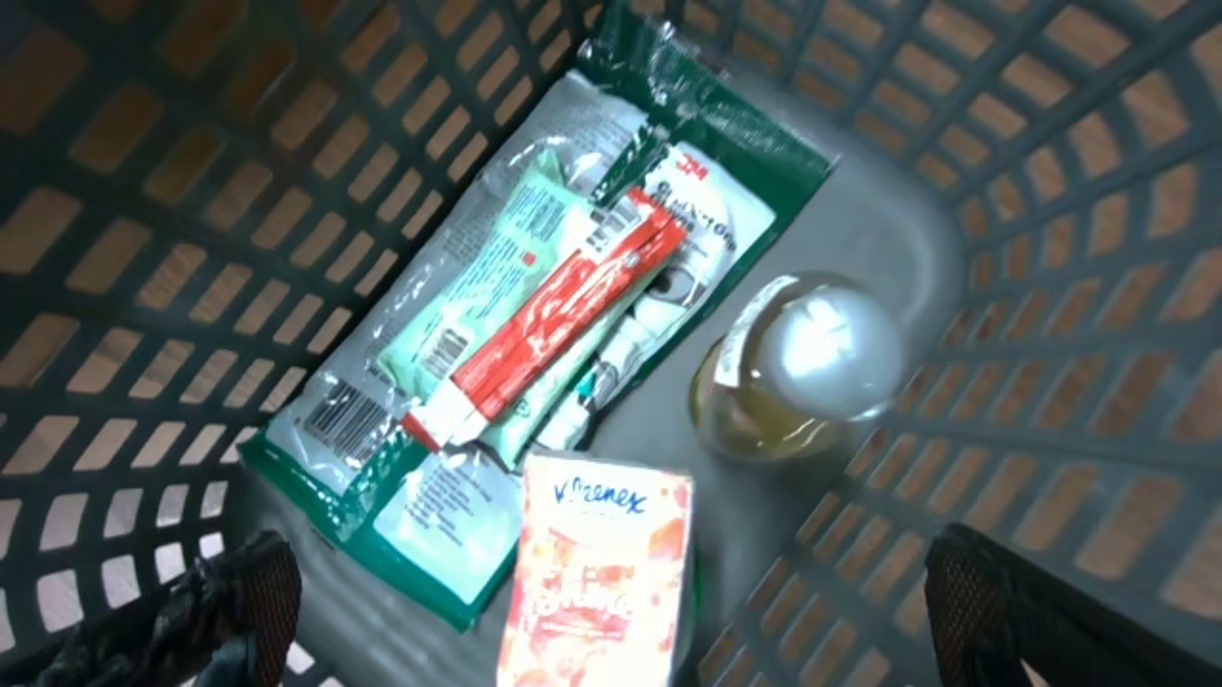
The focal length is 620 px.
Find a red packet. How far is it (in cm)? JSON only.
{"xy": [592, 630], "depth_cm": 17.3}
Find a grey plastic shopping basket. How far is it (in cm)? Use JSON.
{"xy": [249, 140], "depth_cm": 20.5}
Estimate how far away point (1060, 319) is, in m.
0.206
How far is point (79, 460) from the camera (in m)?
0.231
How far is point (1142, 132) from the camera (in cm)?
18.8
